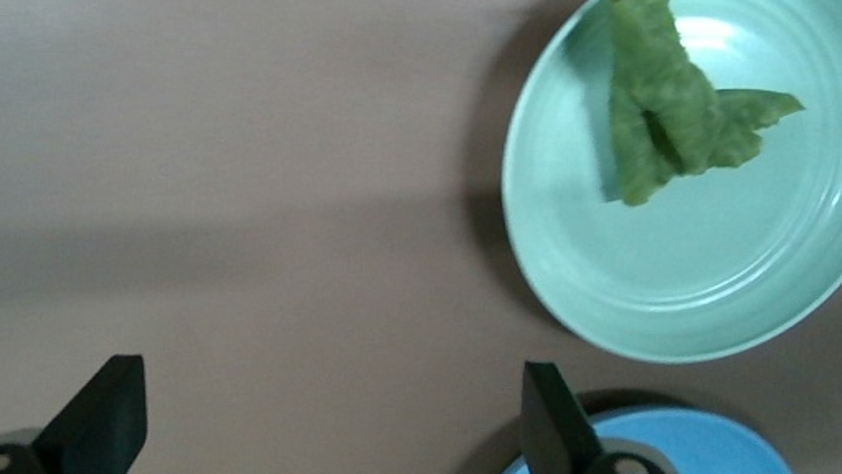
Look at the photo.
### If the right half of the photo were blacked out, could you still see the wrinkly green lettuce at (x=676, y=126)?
No

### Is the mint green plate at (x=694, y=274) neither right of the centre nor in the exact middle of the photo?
No

